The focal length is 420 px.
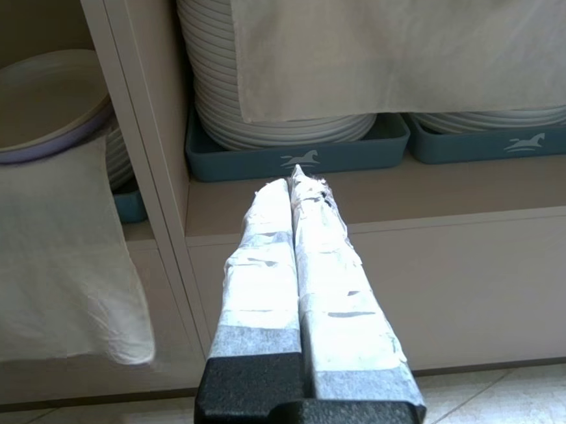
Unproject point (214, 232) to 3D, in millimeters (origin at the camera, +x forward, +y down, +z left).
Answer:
(421, 20, 70)

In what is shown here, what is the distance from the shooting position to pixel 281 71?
398mm

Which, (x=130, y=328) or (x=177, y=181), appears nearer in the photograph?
(x=177, y=181)

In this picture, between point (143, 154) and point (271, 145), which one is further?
point (271, 145)

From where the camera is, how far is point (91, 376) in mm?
593

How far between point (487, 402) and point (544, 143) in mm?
409

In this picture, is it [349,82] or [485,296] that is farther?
[485,296]

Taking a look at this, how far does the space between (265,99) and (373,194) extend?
15.4 centimetres

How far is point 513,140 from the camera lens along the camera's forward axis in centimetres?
48.3

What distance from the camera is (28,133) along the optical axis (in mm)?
419

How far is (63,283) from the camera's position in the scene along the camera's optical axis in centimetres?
42.8

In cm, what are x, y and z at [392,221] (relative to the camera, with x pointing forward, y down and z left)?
(43.1, 1.0, -11.1)

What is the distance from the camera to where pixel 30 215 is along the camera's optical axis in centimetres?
40.0

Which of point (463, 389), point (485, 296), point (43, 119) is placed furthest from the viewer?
point (463, 389)

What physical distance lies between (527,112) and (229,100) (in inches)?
12.63

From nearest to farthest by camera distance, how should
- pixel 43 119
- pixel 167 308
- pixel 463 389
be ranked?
pixel 43 119
pixel 167 308
pixel 463 389

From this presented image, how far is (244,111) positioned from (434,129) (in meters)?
0.216

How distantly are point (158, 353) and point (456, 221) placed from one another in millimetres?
413

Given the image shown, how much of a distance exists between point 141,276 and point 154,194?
118 millimetres

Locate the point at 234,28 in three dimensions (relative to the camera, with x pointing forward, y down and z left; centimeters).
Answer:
(37.5, -16.6, 4.4)

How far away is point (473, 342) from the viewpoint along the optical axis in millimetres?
622

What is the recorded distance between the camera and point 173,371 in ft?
1.966

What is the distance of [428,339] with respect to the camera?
597 millimetres
